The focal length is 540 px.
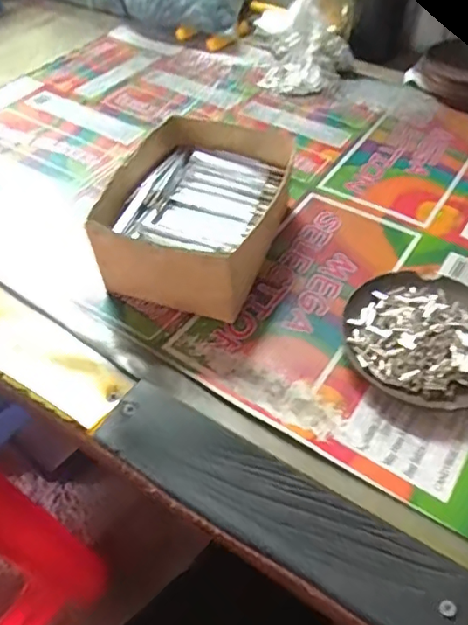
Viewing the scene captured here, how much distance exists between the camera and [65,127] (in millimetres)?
574

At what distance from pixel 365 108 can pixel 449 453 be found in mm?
398

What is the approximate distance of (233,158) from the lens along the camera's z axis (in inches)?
18.30

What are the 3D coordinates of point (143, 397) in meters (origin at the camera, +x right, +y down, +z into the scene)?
(-0.059, 0.055, 0.358)

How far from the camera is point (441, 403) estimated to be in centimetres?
34.4

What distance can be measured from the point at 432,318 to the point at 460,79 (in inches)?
14.17

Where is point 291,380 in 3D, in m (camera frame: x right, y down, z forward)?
(0.039, 0.046, 0.371)

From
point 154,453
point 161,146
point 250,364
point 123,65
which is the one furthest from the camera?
point 123,65

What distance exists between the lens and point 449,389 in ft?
1.141

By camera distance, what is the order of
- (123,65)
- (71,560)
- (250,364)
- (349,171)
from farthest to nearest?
1. (71,560)
2. (123,65)
3. (349,171)
4. (250,364)

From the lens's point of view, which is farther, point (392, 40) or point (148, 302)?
point (392, 40)

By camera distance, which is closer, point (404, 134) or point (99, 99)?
point (404, 134)

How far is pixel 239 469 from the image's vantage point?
0.324 m

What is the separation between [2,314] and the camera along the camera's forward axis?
415 mm

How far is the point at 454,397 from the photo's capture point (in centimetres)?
34.6

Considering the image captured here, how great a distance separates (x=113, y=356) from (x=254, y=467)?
12.7 centimetres

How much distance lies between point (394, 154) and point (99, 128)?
0.309 m

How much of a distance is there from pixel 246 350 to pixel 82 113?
36.6 centimetres

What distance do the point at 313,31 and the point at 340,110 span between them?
9.3 cm

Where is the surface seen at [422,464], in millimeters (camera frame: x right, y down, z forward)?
(114, 92, 329)

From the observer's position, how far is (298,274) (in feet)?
1.426

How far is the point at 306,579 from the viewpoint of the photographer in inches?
11.43

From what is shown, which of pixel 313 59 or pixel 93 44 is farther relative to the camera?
pixel 93 44
